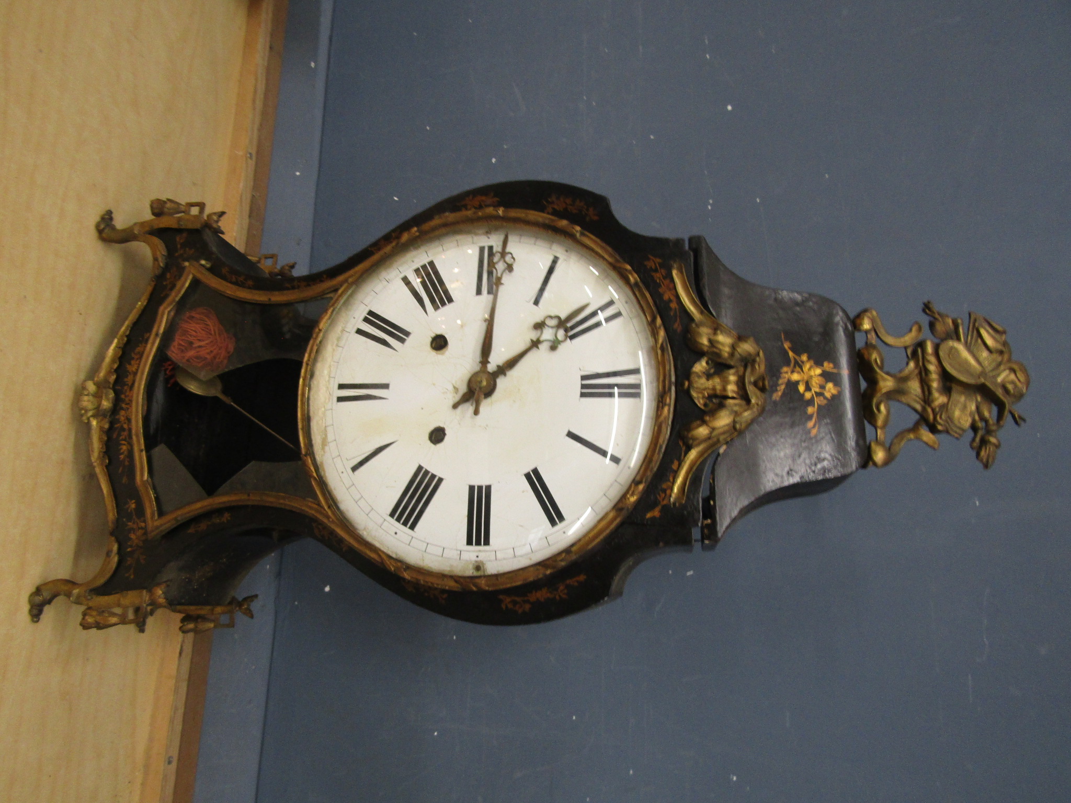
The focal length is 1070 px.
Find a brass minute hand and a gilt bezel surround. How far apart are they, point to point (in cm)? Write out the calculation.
Brass minute hand: at (488, 333), depth ~ 76.2 cm
Gilt bezel surround: at (658, 406), depth ~ 72.1 cm
Offset across the image ~ 12.7 cm
Depth offset = 76.2 - 72.1 = 4.1 cm
Straight-line distance = sqrt(offset across the image**2 + depth offset**2) = sqrt(12.7**2 + 4.1**2) = 13.3 cm
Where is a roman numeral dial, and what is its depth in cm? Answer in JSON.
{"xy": [522, 376], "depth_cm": 75.3}
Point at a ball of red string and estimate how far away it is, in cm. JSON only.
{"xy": [202, 342], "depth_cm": 81.9}
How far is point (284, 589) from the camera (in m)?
1.012
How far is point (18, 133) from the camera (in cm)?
78.9
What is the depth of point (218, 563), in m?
0.841
